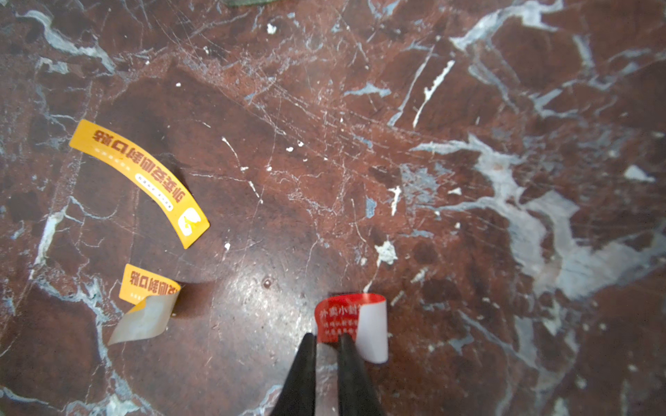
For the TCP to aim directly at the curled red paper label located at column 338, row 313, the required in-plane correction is 5 mm to the right and 2 mm up.
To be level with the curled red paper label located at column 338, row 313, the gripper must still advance 12 mm.
